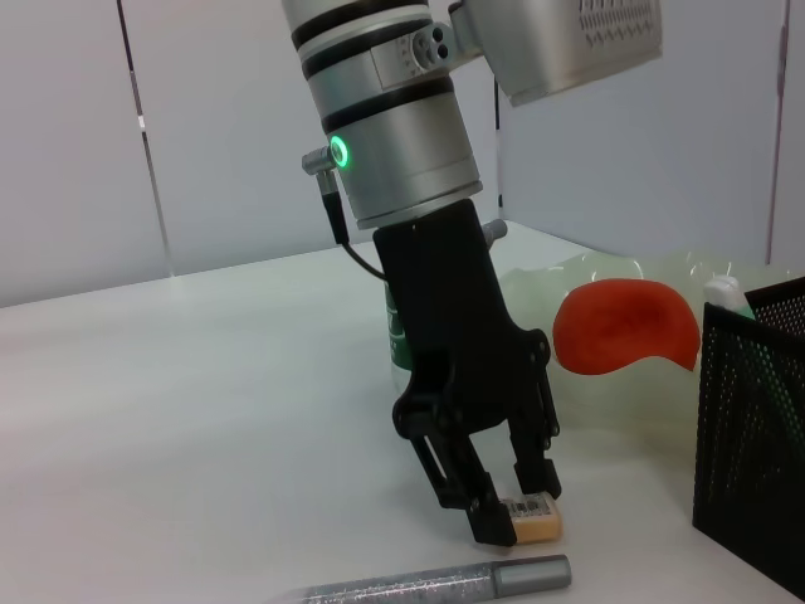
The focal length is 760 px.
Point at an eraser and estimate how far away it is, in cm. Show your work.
Position in the image: (535, 516)
Endpoints: (529, 495), (540, 543)
Span in the image = √((540 − 529)² + (543 − 495)²) = 49 px
True span ≈ 2.2 cm
Distance = focal length × true span ÷ span in the image = 760 × 2.2 ÷ 49 = 34.1 cm
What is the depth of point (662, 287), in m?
0.469
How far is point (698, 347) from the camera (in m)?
0.468
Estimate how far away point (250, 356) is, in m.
0.600
